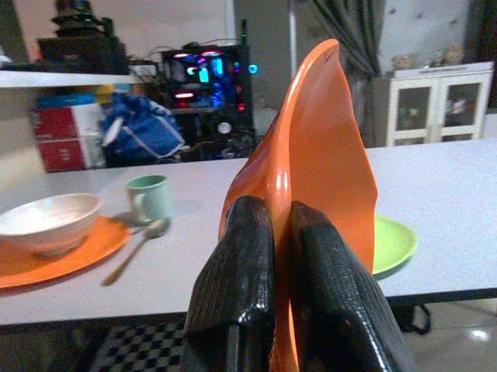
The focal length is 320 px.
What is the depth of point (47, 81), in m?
0.838
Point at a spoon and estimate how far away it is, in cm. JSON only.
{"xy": [159, 226], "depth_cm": 56.5}
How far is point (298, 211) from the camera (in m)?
0.083
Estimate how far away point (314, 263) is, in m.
0.065
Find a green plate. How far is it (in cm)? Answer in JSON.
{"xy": [396, 242], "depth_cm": 45.2}
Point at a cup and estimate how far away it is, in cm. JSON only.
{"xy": [149, 194], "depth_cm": 57.1}
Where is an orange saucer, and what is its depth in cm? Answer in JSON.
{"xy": [23, 267], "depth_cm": 48.3}
